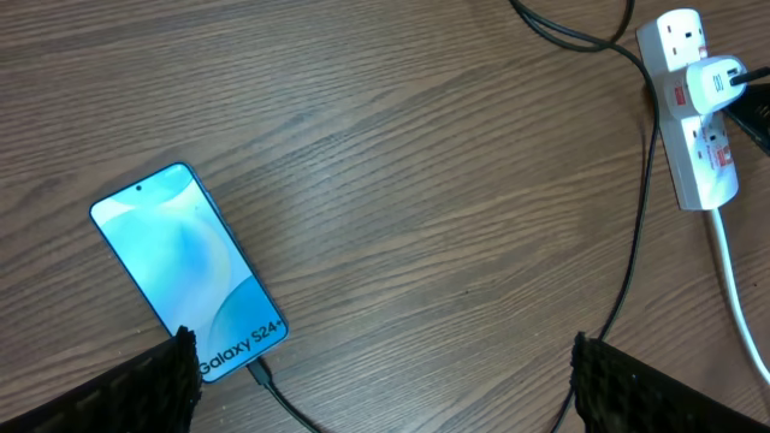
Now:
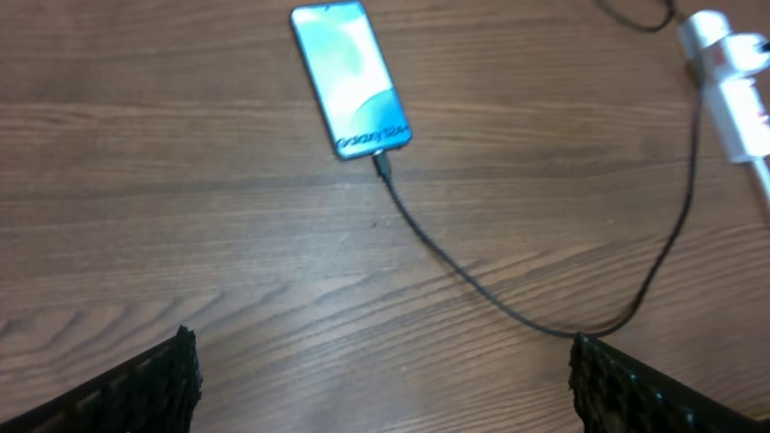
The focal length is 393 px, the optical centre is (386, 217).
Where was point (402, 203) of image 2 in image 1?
[292, 403]
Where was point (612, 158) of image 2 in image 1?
[542, 255]
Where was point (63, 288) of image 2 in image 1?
out of view
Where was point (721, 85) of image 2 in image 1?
[681, 124]
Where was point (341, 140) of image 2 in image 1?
[202, 365]
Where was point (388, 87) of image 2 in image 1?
[247, 274]
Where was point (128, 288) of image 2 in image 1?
out of view
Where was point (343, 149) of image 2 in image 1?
[207, 375]
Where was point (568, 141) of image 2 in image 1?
[487, 253]
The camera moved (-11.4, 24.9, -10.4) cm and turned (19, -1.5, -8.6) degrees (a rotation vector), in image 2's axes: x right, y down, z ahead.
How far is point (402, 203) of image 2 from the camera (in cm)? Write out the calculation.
Same point in image 1: (292, 403)
Lens distortion: small
With the camera's turn undone = (292, 403) rotated by (-19, 1.5, 8.6) degrees = (236, 576)
Shift in y = 576 − 203 = 373 px
Pixels from centre = 576 − 217 = 359 px
Depth = (focal length × move down − pixels from centre × move ahead) / shift = (393 × 24.9 − 359 × (-10.4)) / 373 = (9785.7 − (-3733.6)) / 373 = 13519.3 / 373 = 36.2 cm
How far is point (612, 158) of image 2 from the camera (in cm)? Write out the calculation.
Same point in image 1: (542, 255)
Lens distortion: small
With the camera's turn undone = (542, 255) rotated by (-19, 1.5, 8.6) degrees = (552, 425)
Shift in y = 425 − 158 = 267 px
Pixels from centre = 425 − 217 = 208 px
Depth = (focal length × move down − pixels from centre × move ahead) / shift = (393 × 24.9 − 208 × (-10.4)) / 267 = (9785.7 − (-2163.2)) / 267 = 11948.9 / 267 = 44.8 cm
